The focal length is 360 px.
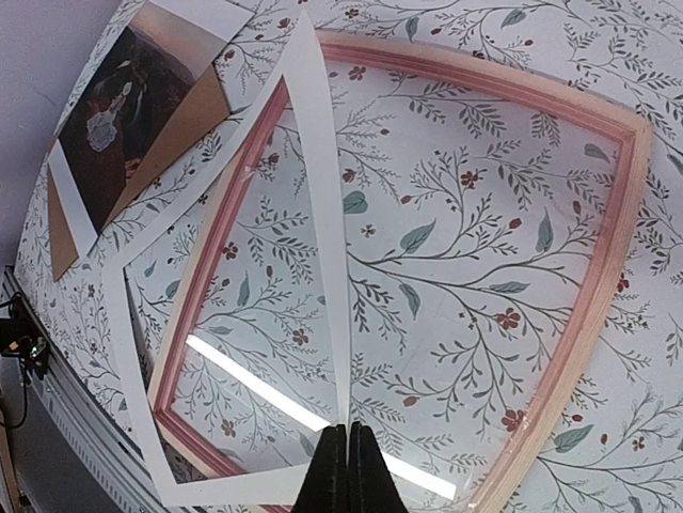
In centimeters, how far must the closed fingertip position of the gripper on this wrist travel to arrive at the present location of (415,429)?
18.3

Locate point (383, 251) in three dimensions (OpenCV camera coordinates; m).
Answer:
(0.031, -0.002, 0.275)

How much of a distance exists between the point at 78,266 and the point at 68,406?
220mm

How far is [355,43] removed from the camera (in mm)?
290

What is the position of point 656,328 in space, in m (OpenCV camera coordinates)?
(0.229, 0.054, 0.194)

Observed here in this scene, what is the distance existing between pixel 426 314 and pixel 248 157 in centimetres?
21.7

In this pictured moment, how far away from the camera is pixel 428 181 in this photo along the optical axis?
269mm

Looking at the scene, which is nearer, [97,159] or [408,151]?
[408,151]

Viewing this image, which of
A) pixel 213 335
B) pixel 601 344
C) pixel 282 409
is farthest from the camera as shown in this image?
pixel 213 335

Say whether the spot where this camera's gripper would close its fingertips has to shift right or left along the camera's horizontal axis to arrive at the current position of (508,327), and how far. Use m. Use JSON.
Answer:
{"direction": "right", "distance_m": 0.115}

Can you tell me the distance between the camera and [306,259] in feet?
0.98

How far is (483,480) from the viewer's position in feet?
0.73

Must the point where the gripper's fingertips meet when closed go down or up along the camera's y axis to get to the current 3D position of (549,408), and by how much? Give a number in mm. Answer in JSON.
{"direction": "down", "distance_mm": 52}

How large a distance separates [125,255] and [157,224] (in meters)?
0.07

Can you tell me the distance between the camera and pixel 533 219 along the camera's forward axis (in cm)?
23.8

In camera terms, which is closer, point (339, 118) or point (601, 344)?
point (601, 344)

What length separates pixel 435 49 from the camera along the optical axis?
0.26 m

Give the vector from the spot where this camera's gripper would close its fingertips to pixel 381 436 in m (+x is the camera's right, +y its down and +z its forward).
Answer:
(0.028, 0.088, 0.165)

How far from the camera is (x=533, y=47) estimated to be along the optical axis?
24.8 centimetres

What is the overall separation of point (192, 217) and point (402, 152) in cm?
21.8

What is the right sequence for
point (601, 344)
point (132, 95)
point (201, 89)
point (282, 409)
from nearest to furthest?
point (601, 344) < point (282, 409) < point (201, 89) < point (132, 95)

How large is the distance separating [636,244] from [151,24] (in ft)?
2.25

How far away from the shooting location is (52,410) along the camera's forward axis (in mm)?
435

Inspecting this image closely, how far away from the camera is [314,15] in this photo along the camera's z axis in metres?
0.33

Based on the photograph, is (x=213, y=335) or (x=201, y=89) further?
(x=201, y=89)

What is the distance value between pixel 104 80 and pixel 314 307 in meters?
0.54

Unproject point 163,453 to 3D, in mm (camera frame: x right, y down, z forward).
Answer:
(-201, 222, 332)
